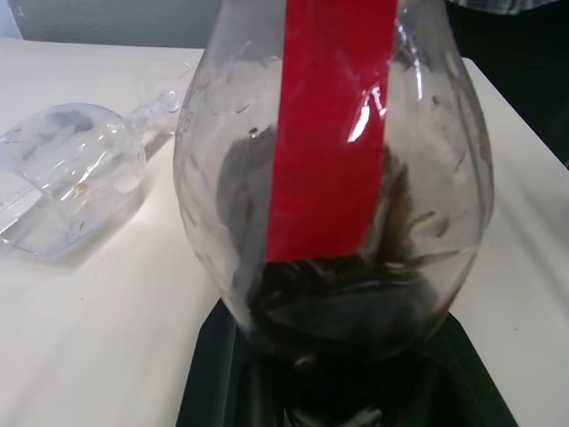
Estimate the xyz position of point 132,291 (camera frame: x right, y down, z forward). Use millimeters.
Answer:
(-74, 39, 180)

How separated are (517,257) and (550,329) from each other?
0.046m

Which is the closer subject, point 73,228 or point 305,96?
point 305,96

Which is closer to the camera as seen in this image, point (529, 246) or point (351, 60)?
point (351, 60)

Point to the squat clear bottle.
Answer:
(338, 177)

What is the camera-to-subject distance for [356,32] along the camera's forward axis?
8.0 cm

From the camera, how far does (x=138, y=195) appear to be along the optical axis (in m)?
0.233

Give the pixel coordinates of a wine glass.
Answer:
(65, 177)

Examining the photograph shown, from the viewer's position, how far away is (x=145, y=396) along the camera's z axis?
0.138m

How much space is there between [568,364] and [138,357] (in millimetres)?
179

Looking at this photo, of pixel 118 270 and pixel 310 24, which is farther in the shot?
pixel 118 270

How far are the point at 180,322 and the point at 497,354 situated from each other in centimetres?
13.8

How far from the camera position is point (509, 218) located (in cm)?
21.9

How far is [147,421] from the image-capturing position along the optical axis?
13.1 cm

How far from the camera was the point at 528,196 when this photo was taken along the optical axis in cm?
23.8

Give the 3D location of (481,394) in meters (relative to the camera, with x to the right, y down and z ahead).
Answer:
(0.033, 0.031, 0.061)

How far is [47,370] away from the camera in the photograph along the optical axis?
146 mm

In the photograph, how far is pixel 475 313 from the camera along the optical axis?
6.59 inches
